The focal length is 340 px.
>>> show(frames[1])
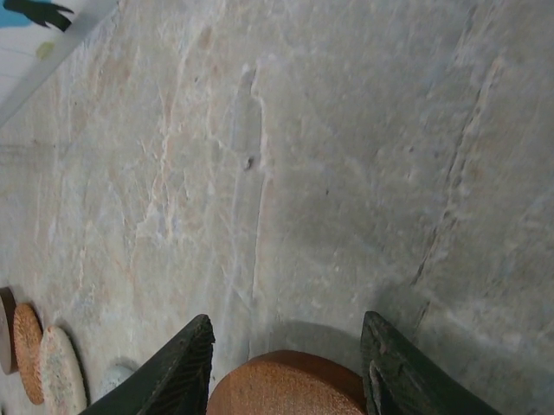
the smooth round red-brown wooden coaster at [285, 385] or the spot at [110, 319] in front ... The smooth round red-brown wooden coaster at [285, 385].
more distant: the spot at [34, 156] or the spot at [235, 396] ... The spot at [34, 156].
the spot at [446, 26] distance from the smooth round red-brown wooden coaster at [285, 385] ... 10.8 cm.
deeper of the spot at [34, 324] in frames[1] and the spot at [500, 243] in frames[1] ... The spot at [34, 324] in frames[1].
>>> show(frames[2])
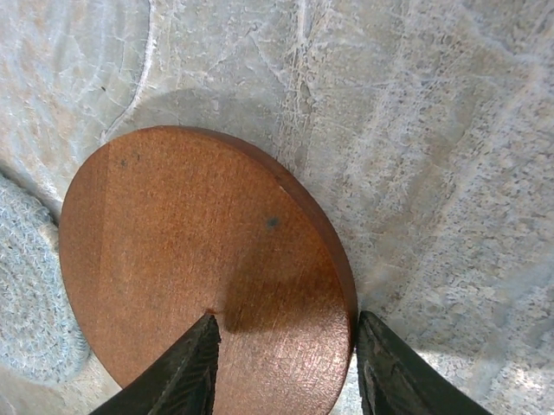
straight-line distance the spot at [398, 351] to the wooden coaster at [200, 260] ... 5.7 cm.
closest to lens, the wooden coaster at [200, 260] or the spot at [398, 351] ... The spot at [398, 351].
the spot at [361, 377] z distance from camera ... 9.3 cm.
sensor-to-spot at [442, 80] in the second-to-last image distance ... 8.0 cm.
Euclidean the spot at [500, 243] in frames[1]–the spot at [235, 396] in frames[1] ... 10.0 cm.
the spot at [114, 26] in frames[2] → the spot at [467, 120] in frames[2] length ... 10.2 cm.
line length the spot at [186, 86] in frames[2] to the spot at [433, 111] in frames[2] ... 6.6 cm.
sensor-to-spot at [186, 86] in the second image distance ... 9.7 cm.
